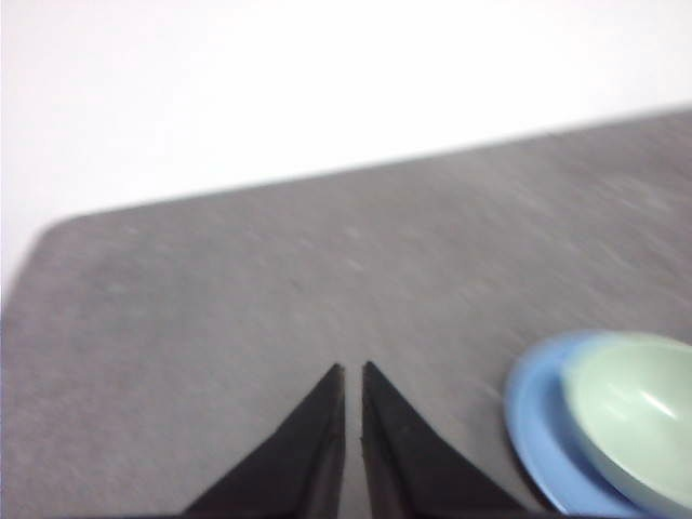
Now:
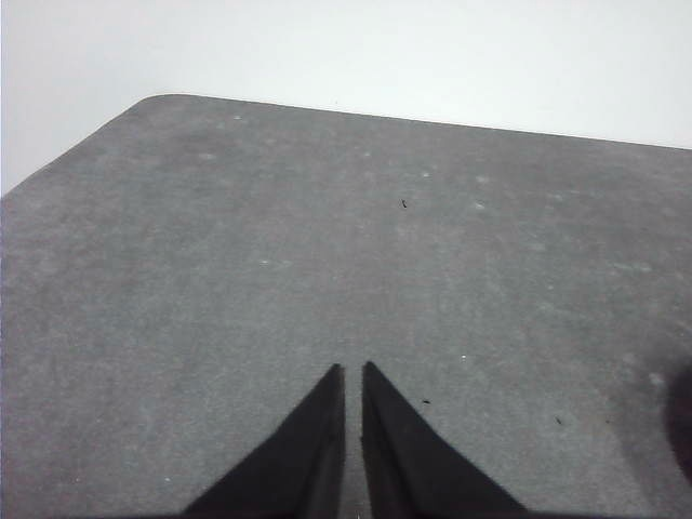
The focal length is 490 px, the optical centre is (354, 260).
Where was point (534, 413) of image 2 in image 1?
hidden
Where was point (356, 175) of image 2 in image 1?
[250, 264]
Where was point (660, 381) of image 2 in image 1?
[494, 389]
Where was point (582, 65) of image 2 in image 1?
[410, 101]
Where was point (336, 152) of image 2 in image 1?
[228, 243]
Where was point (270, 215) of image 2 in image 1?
[188, 335]
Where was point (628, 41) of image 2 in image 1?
[441, 73]
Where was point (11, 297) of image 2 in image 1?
[5, 492]
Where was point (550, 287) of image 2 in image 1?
[415, 330]
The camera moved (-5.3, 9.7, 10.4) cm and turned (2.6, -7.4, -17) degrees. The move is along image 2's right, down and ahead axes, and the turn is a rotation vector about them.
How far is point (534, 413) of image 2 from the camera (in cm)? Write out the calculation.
In image 1: hidden, so can't triangulate
Depth by eye ≈ 27.2 cm
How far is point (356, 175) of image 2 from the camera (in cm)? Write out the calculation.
In image 1: (250, 264)
Lens distortion: small
With the camera's turn undone = (250, 264) rotated by (-2.6, 7.4, 17) degrees = (314, 265)
Shift in y = 265 − 175 = 90 px
Pixels from centre = 265 − 260 = 5 px
Depth = (focal length × move down − pixels from centre × move ahead) / shift = (490 × 9.7 − 5 × 10.4) / 90 = (4753 − 52) / 90 = 4701 / 90 = 52.2 cm
